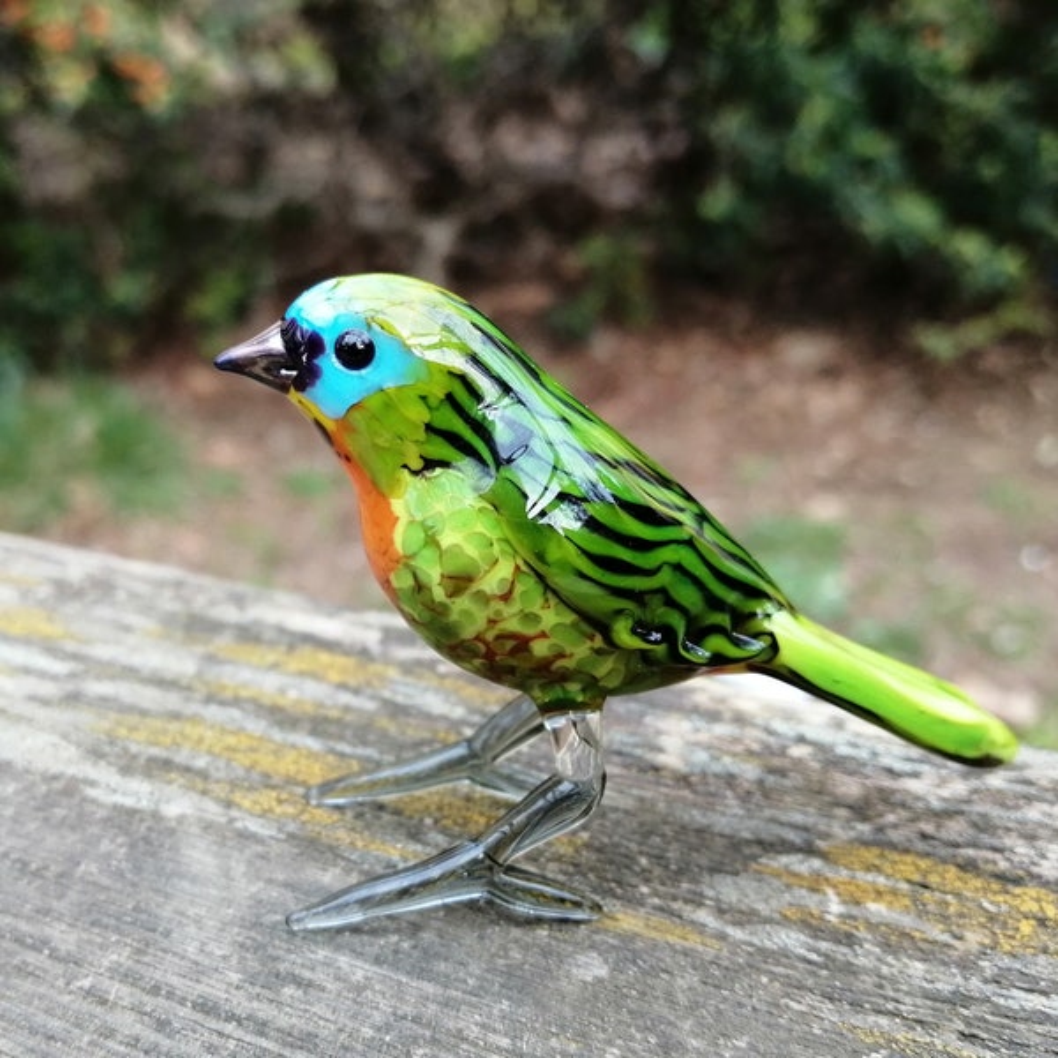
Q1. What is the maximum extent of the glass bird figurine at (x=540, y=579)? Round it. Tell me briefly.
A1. Maybe 9 cm.

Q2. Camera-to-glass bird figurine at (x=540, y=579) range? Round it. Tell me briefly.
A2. Roughly 18 cm.

